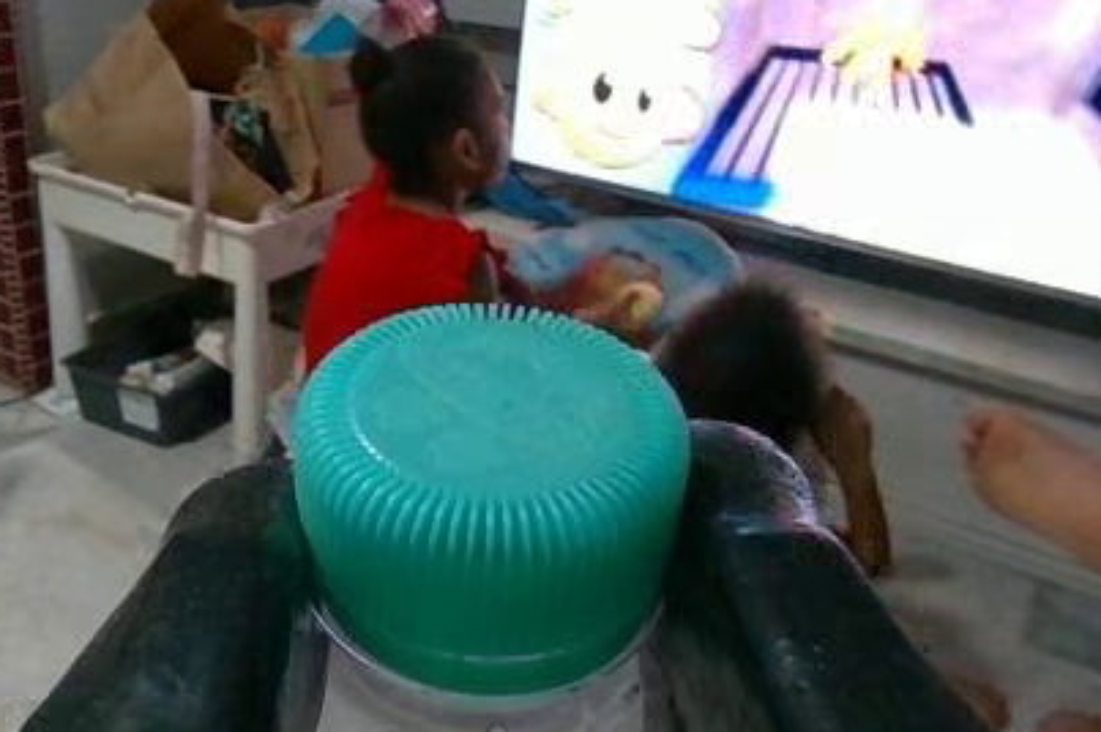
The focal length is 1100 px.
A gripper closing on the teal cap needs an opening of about 2.9 cm.
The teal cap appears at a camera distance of 7.3 cm.
